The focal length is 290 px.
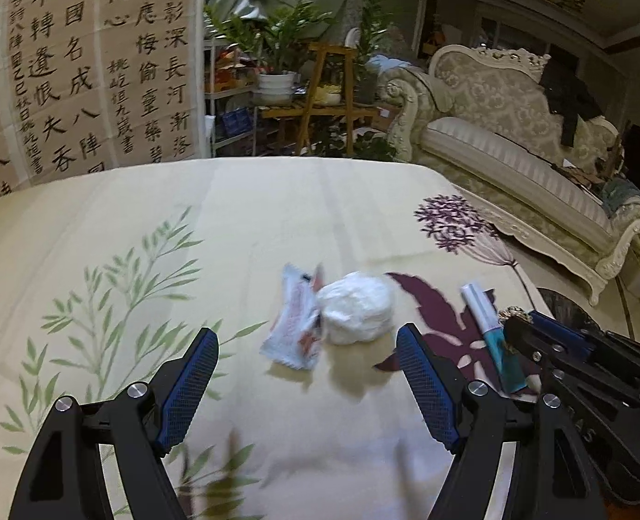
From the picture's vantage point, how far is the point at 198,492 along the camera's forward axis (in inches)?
3.67

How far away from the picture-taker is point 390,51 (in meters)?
2.634

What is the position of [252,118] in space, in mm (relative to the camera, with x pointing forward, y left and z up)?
(1276, 332, 714)

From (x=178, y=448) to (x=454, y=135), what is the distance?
158.0 cm

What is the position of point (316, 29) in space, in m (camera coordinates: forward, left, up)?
(1.104, 0.000, 1.182)

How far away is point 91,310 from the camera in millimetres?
154

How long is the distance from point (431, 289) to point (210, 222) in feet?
0.643

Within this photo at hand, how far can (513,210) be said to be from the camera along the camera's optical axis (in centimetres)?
126.0

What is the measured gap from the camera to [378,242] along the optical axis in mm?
245

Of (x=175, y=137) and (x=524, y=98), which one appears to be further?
(x=524, y=98)

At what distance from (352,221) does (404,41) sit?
13.907ft

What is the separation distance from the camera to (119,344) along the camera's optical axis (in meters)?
0.143

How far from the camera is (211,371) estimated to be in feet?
0.340

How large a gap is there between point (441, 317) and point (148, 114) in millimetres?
932

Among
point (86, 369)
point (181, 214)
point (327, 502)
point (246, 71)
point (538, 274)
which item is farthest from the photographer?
point (538, 274)

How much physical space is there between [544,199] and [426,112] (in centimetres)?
78.3

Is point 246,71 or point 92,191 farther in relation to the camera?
point 246,71

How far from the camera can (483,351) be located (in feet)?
0.563

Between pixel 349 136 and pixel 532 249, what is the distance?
3.862 feet

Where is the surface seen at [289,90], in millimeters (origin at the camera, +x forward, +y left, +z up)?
(987, 113, 680)

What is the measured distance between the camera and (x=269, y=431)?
125 millimetres

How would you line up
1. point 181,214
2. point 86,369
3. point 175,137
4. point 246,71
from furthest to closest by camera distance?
point 246,71 → point 175,137 → point 181,214 → point 86,369
